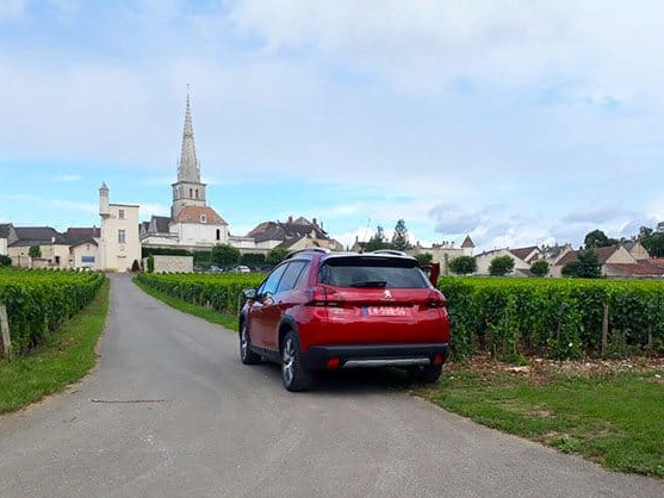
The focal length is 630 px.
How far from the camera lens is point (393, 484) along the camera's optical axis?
186 inches

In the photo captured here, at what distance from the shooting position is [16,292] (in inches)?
440

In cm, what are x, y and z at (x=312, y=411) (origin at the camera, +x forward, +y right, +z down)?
(715, -22, 185)

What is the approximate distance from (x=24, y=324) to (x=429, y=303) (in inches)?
298

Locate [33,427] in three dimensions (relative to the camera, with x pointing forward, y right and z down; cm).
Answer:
(647, -307, 184)

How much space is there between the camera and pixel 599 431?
597cm

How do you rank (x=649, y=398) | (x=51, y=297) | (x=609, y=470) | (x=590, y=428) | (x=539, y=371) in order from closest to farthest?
(x=609, y=470), (x=590, y=428), (x=649, y=398), (x=539, y=371), (x=51, y=297)

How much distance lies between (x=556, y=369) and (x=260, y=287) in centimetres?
493

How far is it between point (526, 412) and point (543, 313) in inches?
175

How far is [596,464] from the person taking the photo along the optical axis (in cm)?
509

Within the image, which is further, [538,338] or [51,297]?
[51,297]

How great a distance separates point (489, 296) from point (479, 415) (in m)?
4.74

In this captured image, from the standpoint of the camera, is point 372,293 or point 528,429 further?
point 372,293

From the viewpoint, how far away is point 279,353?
8959 mm

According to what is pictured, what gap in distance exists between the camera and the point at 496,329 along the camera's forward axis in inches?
425

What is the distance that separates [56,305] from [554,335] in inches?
434

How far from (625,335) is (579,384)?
11.5ft

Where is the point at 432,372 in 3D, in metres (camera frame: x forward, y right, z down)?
(8.54, 1.36, 1.67)

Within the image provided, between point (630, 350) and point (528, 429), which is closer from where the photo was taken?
point (528, 429)

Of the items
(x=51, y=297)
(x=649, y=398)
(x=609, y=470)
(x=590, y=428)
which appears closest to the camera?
(x=609, y=470)

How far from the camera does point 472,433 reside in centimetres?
615

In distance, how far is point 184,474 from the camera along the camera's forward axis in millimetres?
4953

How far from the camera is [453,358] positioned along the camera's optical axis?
34.7 feet
